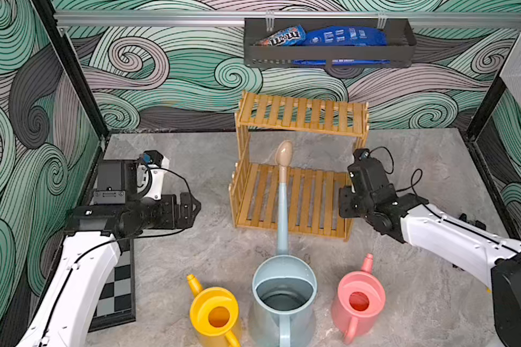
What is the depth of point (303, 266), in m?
0.725
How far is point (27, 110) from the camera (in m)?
0.905
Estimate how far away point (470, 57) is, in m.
1.075
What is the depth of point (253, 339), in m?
0.825
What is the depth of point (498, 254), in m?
0.497
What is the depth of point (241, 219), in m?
1.006
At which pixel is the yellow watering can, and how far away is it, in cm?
(215, 311), 76.9 cm
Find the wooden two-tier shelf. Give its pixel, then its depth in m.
(317, 140), 1.226 m
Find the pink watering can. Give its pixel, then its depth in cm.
(361, 295), 78.4 cm
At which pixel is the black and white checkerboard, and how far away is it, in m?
(117, 305), 0.847 m
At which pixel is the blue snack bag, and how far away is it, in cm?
(327, 35), 94.3 cm
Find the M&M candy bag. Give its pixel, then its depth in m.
(294, 36), 0.934 m
